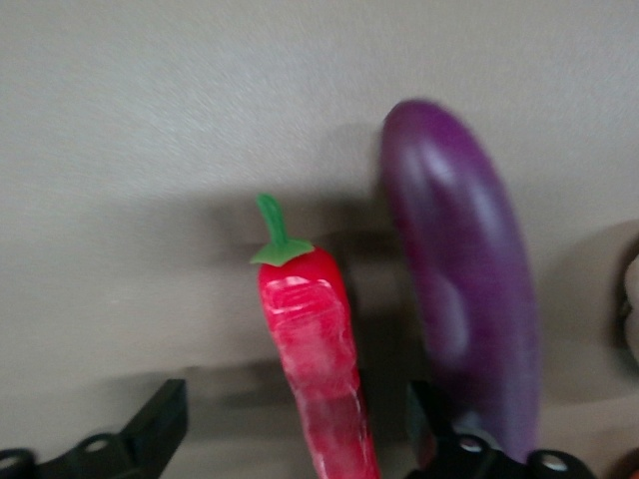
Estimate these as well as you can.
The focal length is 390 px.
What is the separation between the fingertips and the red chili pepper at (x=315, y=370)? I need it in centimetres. About 2.9 centimetres from the red chili pepper at (x=315, y=370).
